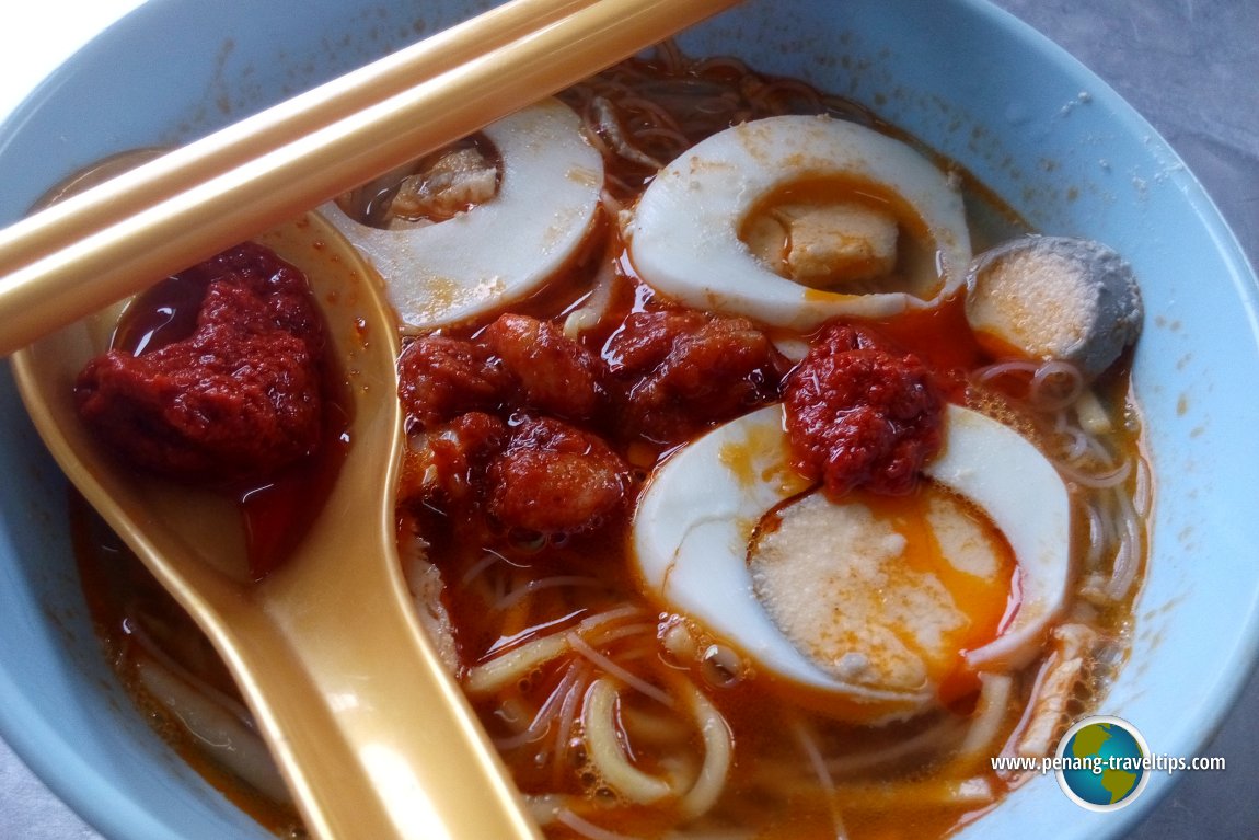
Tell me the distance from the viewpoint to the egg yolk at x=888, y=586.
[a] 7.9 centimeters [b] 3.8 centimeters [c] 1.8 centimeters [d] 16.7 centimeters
d
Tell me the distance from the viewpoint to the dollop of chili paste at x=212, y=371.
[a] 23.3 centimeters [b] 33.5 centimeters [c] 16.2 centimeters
c
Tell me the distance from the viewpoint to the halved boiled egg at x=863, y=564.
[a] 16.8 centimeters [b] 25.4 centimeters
a
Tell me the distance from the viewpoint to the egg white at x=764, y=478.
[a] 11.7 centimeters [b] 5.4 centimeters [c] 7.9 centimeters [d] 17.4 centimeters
d
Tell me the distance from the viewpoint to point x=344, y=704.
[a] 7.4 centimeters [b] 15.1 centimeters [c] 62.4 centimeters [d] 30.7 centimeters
b
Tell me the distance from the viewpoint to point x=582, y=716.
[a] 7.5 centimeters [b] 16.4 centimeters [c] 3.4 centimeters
b
